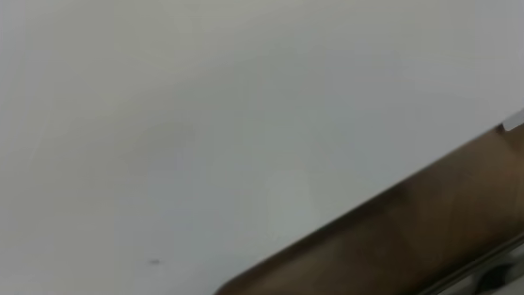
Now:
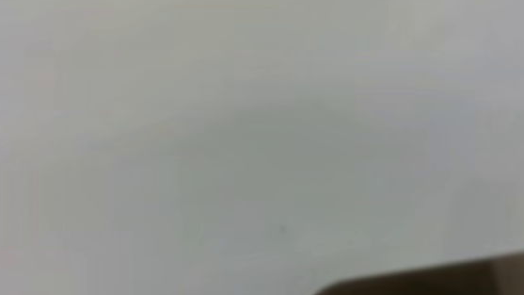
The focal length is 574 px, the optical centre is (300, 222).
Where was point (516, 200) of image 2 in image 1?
[344, 158]
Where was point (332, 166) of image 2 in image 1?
[159, 185]
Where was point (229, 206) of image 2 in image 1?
[67, 264]
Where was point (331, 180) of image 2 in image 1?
[163, 200]
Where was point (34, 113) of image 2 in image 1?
out of view
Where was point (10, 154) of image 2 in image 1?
out of view
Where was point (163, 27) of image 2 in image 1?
out of view
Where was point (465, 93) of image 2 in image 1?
[265, 68]
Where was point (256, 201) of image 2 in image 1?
[93, 248]
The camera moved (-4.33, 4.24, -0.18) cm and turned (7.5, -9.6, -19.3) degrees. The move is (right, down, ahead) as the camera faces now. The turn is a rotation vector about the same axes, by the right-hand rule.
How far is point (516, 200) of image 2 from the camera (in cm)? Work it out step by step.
In image 1: (344, 158)
Lens distortion: small
Corrected for the turn = (344, 158) rotated by (-7.5, 9.6, 19.3) degrees = (448, 266)
Parallax in x = 448 - 516 = -68 px
Pixels from centre = 448 - 300 = 148 px
Depth = (focal length · move right - pixels from centre · move ahead) / parallax = (574 · (-4.33) - 148 · (-0.18)) / (-68) = (-2485.42 - (-26.64)) / (-68) = -2458.78 / (-68) = 36.2 cm
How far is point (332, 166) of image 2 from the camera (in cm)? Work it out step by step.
In image 1: (159, 185)
Lens distortion: small
Corrected for the turn = (159, 185) rotated by (-7.5, 9.6, 19.3) degrees = (264, 232)
Parallax in x = 264 - 332 = -68 px
Pixels from centre = 264 - 300 = -36 px
Depth = (focal length · move right - pixels from centre · move ahead) / parallax = (574 · (-4.33) - (-36) · (-0.18)) / (-68) = (-2485.42 - 6.48) / (-68) = -2491.9 / (-68) = 36.6 cm
